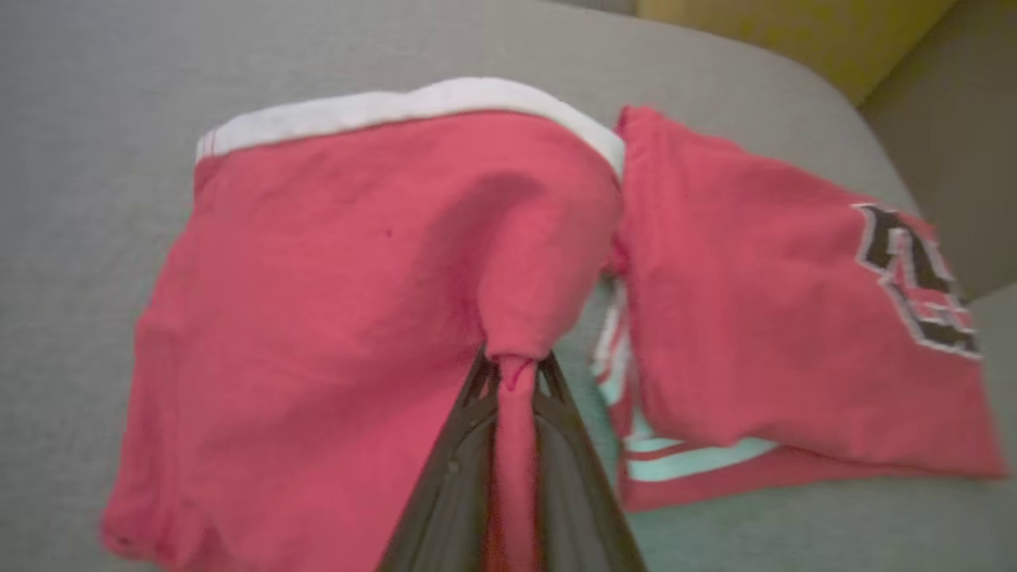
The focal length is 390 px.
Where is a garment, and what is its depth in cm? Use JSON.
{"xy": [789, 368], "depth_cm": 16.4}
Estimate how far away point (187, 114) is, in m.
0.206
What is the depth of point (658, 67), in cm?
31.0
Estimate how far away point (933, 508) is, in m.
0.176
